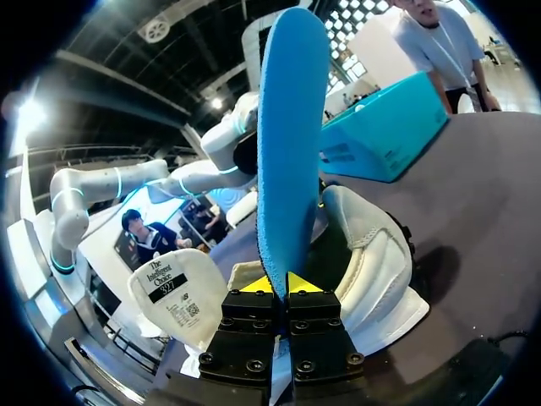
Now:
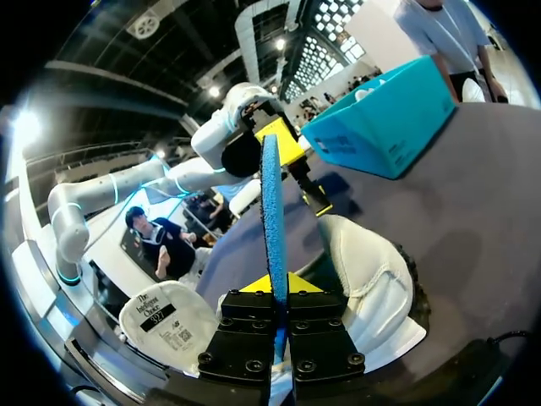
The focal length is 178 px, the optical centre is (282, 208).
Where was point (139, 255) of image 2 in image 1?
[133, 258]
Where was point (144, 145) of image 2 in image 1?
[144, 150]
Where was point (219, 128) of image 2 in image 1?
[228, 130]
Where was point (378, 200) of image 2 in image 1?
[375, 200]
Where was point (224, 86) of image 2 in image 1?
[226, 99]
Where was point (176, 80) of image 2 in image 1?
[181, 89]
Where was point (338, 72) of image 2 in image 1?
[339, 90]
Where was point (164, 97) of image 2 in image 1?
[168, 104]
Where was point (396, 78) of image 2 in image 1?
[393, 90]
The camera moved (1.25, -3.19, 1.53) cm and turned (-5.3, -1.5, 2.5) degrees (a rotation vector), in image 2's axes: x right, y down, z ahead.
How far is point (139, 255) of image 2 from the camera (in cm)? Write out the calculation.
Match in image 1: (133, 258)
Lens distortion: too large to triangulate
Depth by eye: about 218.3 cm
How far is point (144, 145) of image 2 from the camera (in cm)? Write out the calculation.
Match in image 1: (144, 150)
Lens distortion: too large to triangulate
Depth by eye: about 444.4 cm
